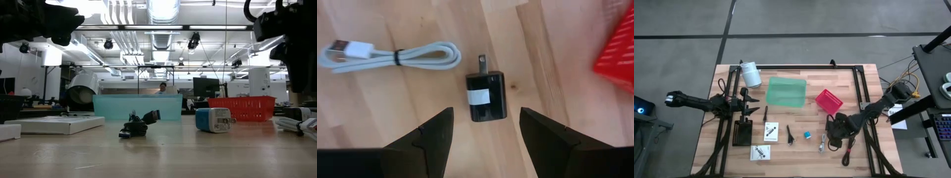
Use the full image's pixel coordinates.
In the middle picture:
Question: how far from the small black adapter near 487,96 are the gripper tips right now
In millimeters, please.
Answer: 36 mm.

